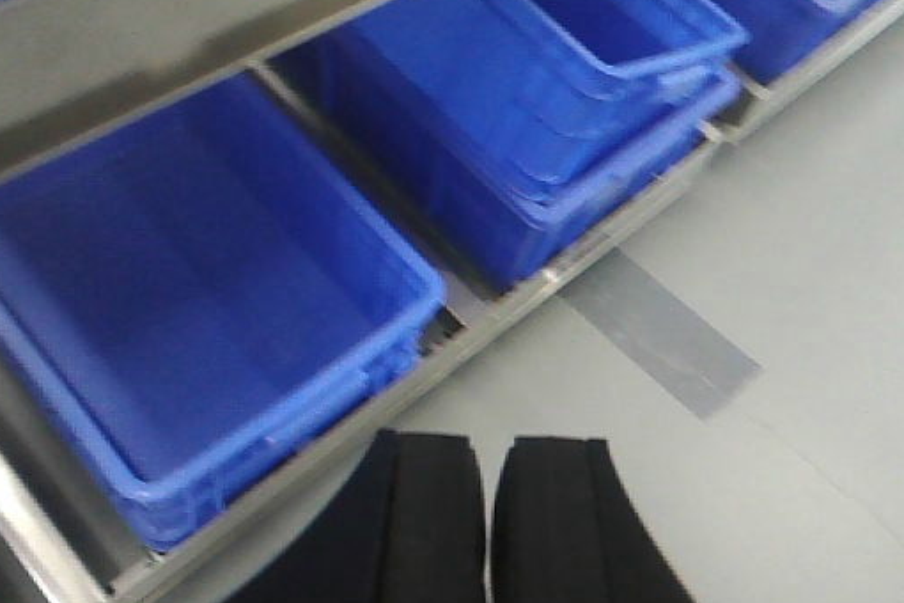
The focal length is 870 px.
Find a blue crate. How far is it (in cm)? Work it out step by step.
Position in the image: (192, 289)
Edge pixels: (35, 392), (335, 171)
Span in pixels = √((335 - 35)² + (392 - 171)²) = 373 px
Physical span ≈ 37.4 cm
Depth = focal length · physical span / span in pixels = 870 · 37.4 / 373 = 87.2 cm
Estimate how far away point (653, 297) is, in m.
1.408
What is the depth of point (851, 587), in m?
1.176
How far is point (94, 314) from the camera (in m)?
0.945
